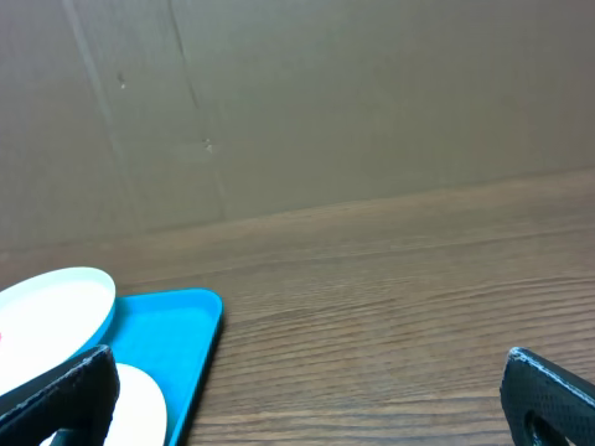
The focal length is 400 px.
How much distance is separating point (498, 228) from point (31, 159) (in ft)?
2.26

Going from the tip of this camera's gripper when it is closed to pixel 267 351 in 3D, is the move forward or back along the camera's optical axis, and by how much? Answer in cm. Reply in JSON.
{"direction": "forward", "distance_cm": 27.1}

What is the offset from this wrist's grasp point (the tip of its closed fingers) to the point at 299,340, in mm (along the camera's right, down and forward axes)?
(0, 74, 277)

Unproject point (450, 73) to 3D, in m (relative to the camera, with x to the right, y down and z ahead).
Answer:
(0.210, -0.205, 0.543)

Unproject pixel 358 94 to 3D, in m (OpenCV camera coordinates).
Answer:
(0.087, -0.181, 0.564)

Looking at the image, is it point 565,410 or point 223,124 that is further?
point 223,124

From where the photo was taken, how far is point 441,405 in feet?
0.93

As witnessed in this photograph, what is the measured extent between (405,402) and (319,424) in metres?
0.07

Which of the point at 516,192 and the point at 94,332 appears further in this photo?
the point at 516,192

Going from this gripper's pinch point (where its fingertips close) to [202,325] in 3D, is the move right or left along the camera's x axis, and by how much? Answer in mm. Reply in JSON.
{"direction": "left", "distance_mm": 99}

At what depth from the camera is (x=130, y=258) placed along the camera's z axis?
1.942 feet

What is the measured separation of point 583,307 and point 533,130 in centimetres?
32.3

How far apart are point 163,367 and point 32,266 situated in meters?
0.39

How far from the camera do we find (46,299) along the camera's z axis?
48.0cm

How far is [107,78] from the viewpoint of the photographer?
0.58 meters

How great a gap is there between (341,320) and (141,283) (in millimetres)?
277

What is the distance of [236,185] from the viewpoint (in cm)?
63.3

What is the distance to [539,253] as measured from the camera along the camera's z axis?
0.42 m

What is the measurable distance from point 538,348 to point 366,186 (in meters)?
0.36

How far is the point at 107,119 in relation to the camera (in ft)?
1.98

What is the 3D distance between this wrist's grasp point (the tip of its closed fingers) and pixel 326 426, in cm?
22.1

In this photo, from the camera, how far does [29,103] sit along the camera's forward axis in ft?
1.97

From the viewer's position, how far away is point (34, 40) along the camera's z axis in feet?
1.84

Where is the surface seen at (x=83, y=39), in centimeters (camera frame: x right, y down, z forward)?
(-29.5, -25.4, 55.7)

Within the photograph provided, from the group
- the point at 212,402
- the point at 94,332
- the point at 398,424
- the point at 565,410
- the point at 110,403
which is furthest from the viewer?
the point at 94,332

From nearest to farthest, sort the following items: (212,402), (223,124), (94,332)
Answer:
(212,402), (94,332), (223,124)

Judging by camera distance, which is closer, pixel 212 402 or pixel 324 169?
pixel 212 402
